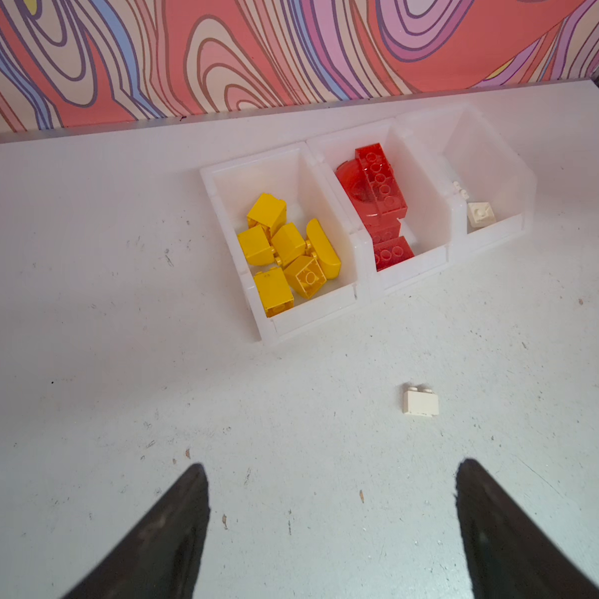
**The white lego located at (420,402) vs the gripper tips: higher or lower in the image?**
higher

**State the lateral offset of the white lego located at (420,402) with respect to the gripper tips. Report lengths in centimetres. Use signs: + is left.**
-9.6

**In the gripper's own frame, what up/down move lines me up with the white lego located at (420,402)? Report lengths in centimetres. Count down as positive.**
15.6

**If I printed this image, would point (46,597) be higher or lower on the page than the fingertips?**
lower

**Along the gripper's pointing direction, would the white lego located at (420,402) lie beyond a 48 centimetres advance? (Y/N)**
N

